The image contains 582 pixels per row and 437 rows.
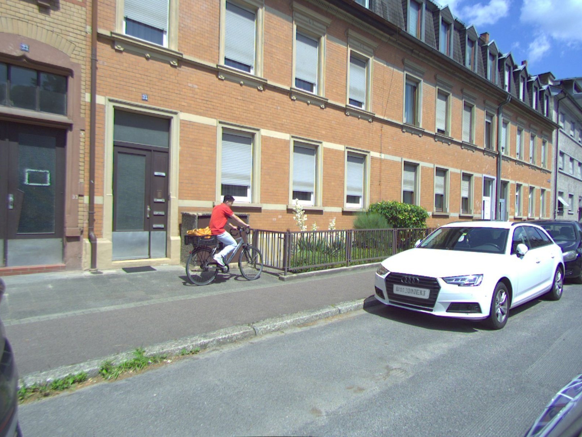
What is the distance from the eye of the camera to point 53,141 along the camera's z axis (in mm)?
6827

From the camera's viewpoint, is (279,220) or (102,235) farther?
(279,220)

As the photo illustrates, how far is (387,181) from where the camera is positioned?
44.1 feet

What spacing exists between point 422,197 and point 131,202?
11.4 meters

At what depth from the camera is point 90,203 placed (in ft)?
23.0

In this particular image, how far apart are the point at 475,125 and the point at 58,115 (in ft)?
57.7

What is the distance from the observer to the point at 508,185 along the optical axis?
2089 centimetres

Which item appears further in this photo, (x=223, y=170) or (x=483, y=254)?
(x=223, y=170)

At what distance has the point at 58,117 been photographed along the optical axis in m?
6.74

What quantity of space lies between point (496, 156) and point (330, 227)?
13.9 m

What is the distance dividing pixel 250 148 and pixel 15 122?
5.14 meters

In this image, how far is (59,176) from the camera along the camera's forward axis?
271 inches

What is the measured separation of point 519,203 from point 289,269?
20432 millimetres

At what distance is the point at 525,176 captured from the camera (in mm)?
22364

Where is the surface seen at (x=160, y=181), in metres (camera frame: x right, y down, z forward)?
(-2.99, -0.81, 8.17)

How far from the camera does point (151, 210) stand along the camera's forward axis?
8058mm

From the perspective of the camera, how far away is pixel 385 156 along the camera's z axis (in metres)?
13.3

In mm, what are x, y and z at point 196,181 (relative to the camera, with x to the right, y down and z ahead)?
(-2264, -861, 8586)

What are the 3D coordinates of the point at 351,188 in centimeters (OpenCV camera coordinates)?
(205, -100, 1239)

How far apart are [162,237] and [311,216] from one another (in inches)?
179

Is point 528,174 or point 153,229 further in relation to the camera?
point 528,174

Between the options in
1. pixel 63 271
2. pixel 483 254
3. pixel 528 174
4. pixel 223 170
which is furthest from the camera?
pixel 528 174

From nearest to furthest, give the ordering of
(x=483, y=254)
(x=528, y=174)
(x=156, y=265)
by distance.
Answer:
(x=483, y=254) → (x=156, y=265) → (x=528, y=174)
